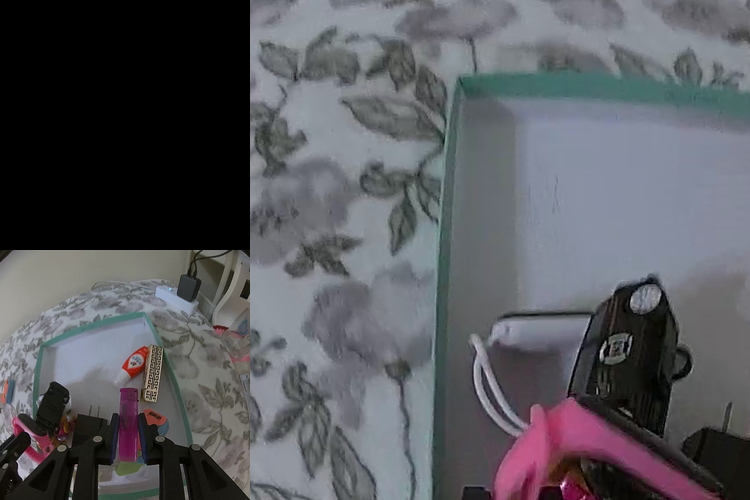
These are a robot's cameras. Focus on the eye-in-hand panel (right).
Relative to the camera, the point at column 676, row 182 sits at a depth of ten inches.
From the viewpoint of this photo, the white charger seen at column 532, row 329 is seven inches away.
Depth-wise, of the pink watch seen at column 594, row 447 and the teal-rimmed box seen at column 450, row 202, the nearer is the pink watch.
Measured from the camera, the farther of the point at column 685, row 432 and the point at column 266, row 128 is the point at column 266, row 128.
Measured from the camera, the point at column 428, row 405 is eight inches away.
